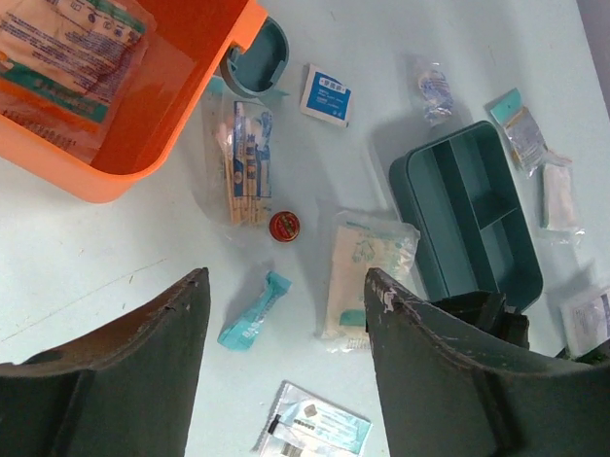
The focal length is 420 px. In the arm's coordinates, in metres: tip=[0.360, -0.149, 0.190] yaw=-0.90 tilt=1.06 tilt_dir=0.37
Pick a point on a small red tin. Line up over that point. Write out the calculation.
Small red tin: at (283, 226)
Spot straight below the gripper: (173, 275)
Offset right in the picture ≈ 0.089 m
Offset up in the picture ≈ 0.041 m
Picture right, in the arm's axes = (cos(yaw), sin(yaw)) = (cos(-0.90), sin(-0.90)) = (0.622, -0.783)
Picture up, in the arm's axes = (-sin(yaw), cos(yaw)) = (0.783, 0.622)
Move = offset right × picture right + offset up × picture up = 0.089 × (0.622, -0.783) + 0.041 × (0.783, 0.622) = (0.087, -0.044) m
Goal = tip + move = (0.360, -0.149) + (0.087, -0.044) = (0.447, -0.193) m
Distance to move = √(0.087² + (-0.044)²) = 0.097 m
Lined up before the move (within 0.02 m)? 0.097 ≥ 0.02, so no
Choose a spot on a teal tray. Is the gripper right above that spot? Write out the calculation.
Teal tray: at (517, 282)
Spot straight below the gripper: (173, 275)
Offset right in the picture ≈ 0.405 m
Offset up in the picture ≈ -0.011 m
Picture right, in the arm's axes = (cos(yaw), sin(yaw)) = (cos(-0.90), sin(-0.90)) = (0.622, -0.783)
Picture up, in the arm's axes = (-sin(yaw), cos(yaw)) = (0.783, 0.622)
Move = offset right × picture right + offset up × picture up = 0.405 × (0.622, -0.783) + (-0.011) × (0.783, 0.622) = (0.243, -0.324) m
Goal = tip + move = (0.360, -0.149) + (0.243, -0.324) = (0.603, -0.473) m
Distance to move = √(0.243² + (-0.324)²) = 0.405 m
Lined up (within 0.02 m)? 0.405 ≥ 0.02, so no
